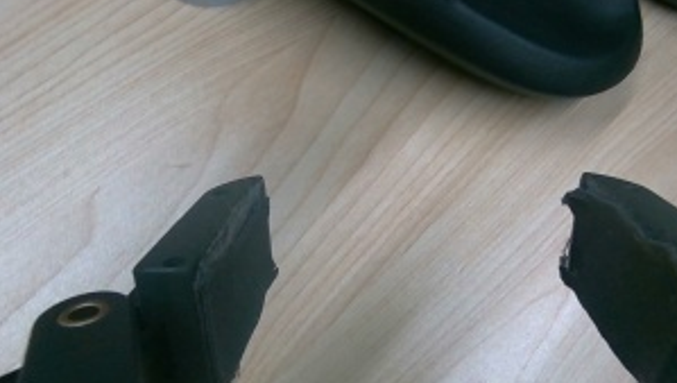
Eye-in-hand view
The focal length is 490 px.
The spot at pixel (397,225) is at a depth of 17.0 centimetres.
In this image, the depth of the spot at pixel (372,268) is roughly 16.4 centimetres.
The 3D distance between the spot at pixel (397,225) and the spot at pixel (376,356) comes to 4.5 centimetres.
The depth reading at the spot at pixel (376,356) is 15.4 centimetres.
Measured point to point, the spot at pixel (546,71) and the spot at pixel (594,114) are 4.1 centimetres apart.
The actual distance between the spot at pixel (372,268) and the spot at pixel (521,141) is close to 7.7 centimetres.
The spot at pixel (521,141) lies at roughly 18.4 centimetres from the camera.
